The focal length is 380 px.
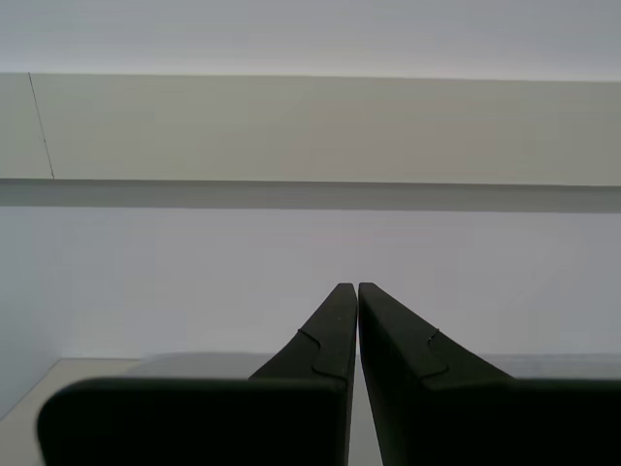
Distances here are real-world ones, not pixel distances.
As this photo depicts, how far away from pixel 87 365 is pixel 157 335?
0.391 ft

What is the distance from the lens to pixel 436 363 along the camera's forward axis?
61 millimetres

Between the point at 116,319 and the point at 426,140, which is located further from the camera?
the point at 116,319

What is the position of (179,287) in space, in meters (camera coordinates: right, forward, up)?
(-0.205, 0.566, -0.075)

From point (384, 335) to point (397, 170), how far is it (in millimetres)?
413

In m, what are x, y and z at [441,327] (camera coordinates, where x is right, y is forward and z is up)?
(0.192, 0.592, -0.141)

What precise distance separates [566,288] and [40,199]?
0.770 meters

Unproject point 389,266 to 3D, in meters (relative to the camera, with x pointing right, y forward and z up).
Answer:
(0.105, 0.556, -0.042)

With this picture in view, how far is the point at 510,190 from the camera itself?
516 mm

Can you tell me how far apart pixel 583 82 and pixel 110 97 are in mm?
545

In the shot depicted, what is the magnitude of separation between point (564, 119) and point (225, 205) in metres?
0.437

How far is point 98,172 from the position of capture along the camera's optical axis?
46.3 centimetres

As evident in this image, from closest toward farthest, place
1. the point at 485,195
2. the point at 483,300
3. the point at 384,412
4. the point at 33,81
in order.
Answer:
the point at 384,412, the point at 33,81, the point at 485,195, the point at 483,300

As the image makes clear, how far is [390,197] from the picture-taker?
0.520m

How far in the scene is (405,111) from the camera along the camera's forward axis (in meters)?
0.440

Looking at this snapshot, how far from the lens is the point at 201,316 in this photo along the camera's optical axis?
0.583 metres

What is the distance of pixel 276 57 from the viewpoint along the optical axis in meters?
0.440

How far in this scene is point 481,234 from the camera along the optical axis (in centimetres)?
53.9

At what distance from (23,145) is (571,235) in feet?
2.394

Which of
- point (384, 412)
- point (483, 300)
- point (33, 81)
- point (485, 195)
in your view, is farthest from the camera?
point (483, 300)

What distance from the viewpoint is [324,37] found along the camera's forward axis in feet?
1.422

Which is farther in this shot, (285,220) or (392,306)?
(285,220)

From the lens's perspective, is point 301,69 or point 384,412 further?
point 301,69
